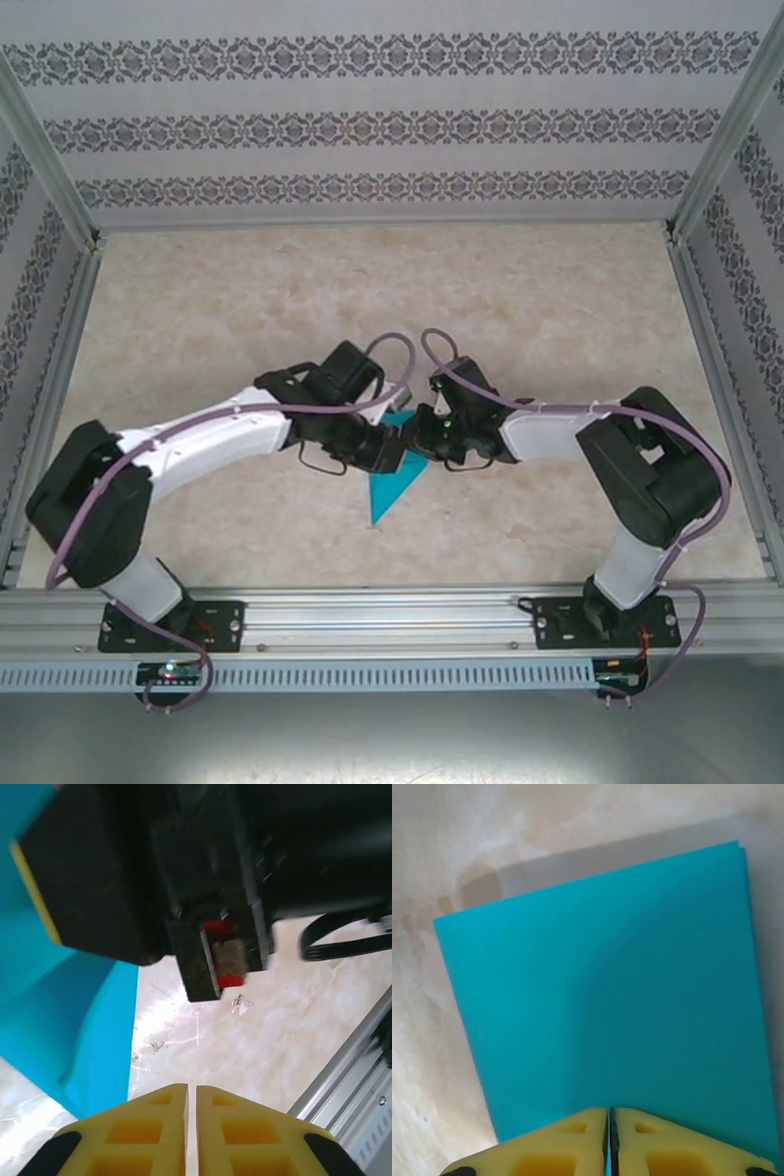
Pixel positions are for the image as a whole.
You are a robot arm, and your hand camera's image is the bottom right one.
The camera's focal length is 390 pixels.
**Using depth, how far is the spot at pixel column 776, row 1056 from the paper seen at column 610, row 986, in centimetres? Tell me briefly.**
roughly 3.7 centimeters

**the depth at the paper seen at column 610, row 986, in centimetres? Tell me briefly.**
I'd estimate 8.8 centimeters.

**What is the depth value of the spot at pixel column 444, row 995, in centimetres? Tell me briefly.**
That's 15.7 centimeters.

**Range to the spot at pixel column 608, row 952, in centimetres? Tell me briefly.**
Its depth is about 8.6 centimeters.

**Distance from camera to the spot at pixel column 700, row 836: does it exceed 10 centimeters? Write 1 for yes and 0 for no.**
0

